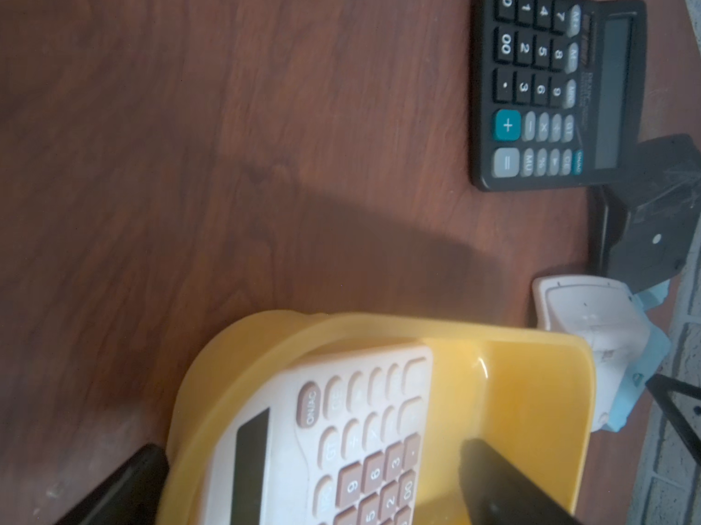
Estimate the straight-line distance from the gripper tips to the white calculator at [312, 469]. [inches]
0.9
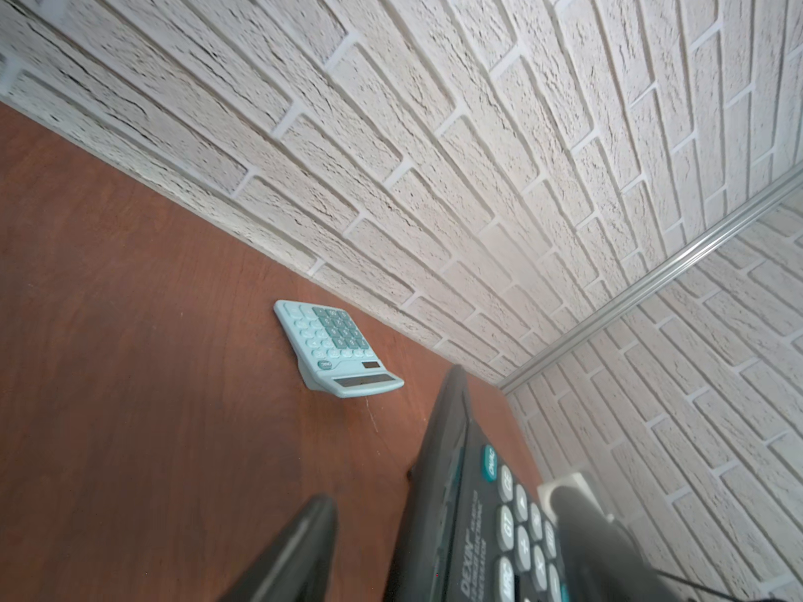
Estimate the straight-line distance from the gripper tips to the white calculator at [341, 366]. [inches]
12.4
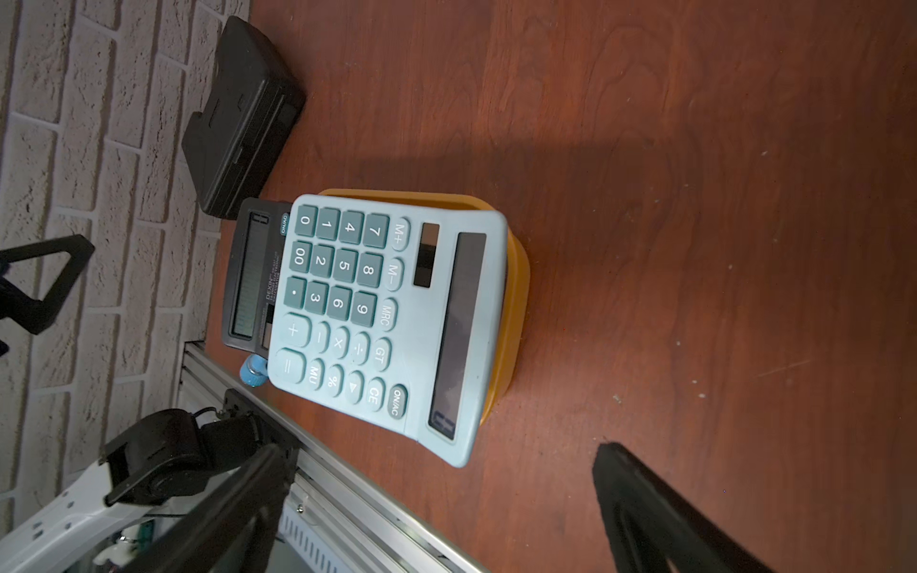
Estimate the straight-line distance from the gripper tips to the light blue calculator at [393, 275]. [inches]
4.9
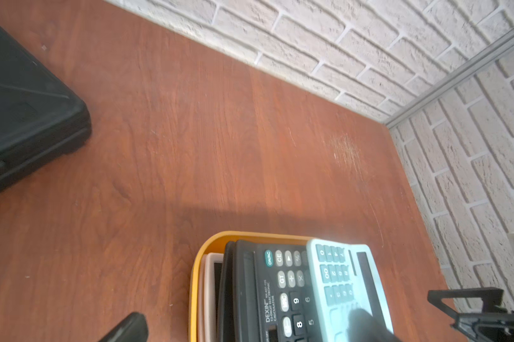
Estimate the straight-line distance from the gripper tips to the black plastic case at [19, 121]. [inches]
11.8
